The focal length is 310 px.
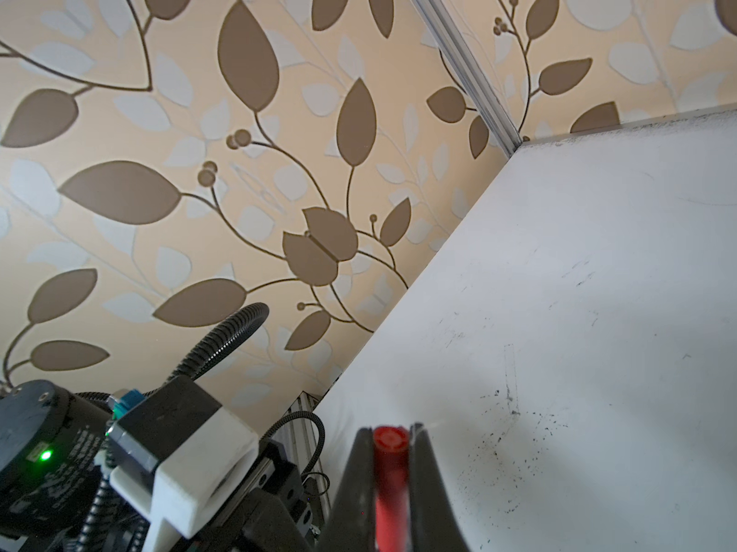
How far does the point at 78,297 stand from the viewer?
54.3 cm

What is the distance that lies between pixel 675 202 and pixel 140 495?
20.44 inches

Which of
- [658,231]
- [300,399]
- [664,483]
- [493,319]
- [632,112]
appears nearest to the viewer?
[664,483]

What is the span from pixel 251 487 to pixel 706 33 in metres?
0.639

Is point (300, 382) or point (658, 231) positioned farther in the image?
point (300, 382)

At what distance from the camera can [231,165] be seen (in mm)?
564

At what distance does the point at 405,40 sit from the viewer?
60.6cm

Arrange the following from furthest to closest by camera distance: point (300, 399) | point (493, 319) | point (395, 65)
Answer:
point (300, 399) > point (395, 65) > point (493, 319)

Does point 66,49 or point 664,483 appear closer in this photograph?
point 664,483

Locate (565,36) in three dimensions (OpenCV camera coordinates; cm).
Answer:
(31.4, -35.8, 46.3)

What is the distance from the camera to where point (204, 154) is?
1.795 feet

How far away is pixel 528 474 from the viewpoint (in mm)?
291

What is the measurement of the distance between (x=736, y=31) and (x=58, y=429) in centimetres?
68.4

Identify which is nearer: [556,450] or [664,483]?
[664,483]

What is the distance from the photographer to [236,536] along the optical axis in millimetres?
165

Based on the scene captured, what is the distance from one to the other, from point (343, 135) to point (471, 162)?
1.031 feet

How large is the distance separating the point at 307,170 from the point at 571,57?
491 millimetres

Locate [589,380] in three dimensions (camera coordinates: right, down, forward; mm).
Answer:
(221, 97, 297)

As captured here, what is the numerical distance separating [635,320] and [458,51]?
0.583 m

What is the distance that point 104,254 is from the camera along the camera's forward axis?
0.539 meters

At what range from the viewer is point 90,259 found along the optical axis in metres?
0.535

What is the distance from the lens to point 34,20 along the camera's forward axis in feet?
1.476

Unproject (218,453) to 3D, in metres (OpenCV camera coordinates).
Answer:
(-0.058, 0.064, 0.126)
